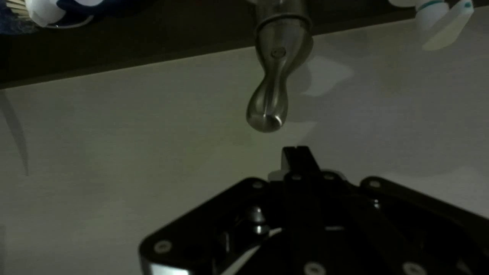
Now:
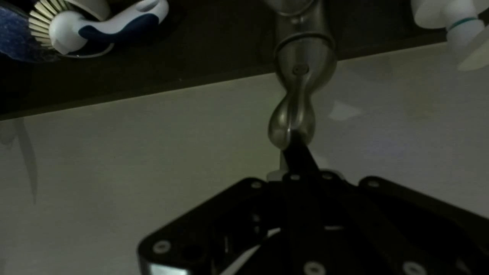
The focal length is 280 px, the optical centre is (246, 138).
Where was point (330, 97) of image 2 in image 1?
[309, 71]
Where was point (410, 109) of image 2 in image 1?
[382, 83]
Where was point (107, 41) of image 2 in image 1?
[86, 12]
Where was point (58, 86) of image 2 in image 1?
[38, 57]
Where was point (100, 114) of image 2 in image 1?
[84, 86]
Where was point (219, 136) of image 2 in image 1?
[203, 109]
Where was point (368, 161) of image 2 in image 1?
[342, 132]
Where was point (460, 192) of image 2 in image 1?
[420, 159]
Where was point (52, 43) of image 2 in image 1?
[30, 15]
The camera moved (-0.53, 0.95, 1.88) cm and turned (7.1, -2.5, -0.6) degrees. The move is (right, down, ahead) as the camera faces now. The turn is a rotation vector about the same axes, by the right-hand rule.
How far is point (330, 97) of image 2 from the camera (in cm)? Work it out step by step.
Match in image 1: (309, 71)
Lens distortion: small
With the camera's turn undone = (309, 71) rotated by (-7.1, 2.5, 0.6) degrees = (321, 107)
Parallax in y = 107 - 97 = 10 px
Pixels from centre = 107 - 138 = -31 px
Depth = (focal length × move down - pixels from centre × move ahead) / parallax = (280 × 0.95 - (-31) × 1.88) / 10 = (266 - (-58.28)) / 10 = 324.28 / 10 = 32.4 cm
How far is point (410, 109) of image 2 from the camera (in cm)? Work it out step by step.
Match in image 1: (382, 83)
Lens distortion: small
With the camera's turn undone = (382, 83) rotated by (-7.1, 2.5, 0.6) degrees = (395, 119)
Parallax in x = 395 - 410 = -15 px
Pixels from centre = 395 - 246 = 149 px
Depth = (focal length × move right - pixels from centre × move ahead) / parallax = (280 × (-0.53) - 149 × 1.88) / (-15) = (-148.4 - 280.12) / (-15) = -428.52 / (-15) = 28.6 cm
